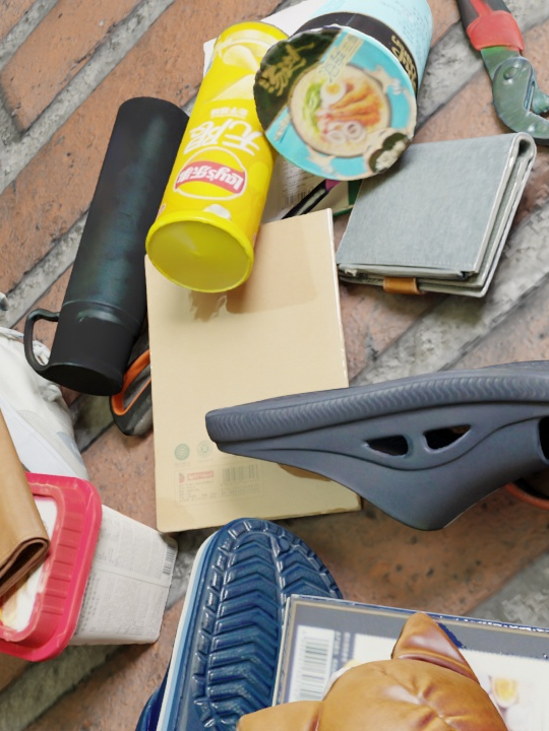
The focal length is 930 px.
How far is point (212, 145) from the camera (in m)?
0.627
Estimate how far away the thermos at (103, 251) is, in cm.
74.4
